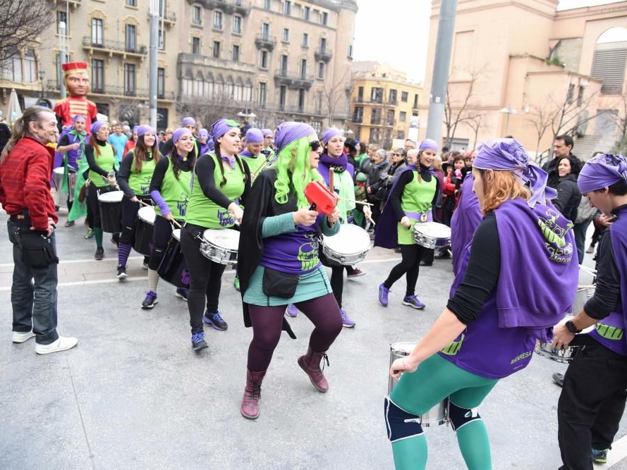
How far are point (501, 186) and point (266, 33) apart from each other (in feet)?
184

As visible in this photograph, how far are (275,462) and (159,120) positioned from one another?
46.8 metres

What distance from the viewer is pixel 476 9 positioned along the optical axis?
3786cm

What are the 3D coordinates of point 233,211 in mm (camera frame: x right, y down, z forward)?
(-635, -184, 3901)

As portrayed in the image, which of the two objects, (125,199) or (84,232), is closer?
(125,199)

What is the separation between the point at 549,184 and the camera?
6.60m

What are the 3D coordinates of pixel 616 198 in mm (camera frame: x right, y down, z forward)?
(1529, -185, 2438)

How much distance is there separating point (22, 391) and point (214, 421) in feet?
4.56

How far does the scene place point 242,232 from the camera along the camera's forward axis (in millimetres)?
3091

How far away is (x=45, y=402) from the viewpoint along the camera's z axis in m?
3.35

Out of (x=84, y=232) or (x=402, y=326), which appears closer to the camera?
(x=402, y=326)

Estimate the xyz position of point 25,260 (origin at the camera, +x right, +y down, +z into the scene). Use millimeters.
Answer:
(-2215, 196, 3840)

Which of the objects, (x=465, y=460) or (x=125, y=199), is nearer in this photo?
(x=465, y=460)

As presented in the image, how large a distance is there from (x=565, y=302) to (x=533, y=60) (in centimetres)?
3939

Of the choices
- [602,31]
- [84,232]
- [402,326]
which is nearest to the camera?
[402,326]

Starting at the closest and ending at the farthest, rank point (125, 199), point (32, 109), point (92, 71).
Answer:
point (32, 109) < point (125, 199) < point (92, 71)

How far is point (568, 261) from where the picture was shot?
207cm

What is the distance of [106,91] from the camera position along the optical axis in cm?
4357

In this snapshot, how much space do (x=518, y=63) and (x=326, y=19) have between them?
93.5 feet

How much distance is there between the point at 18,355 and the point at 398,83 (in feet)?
225

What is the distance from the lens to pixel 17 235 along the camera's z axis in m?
3.79

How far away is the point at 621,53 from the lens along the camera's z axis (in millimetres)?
34729

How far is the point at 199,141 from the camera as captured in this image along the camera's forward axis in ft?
35.2
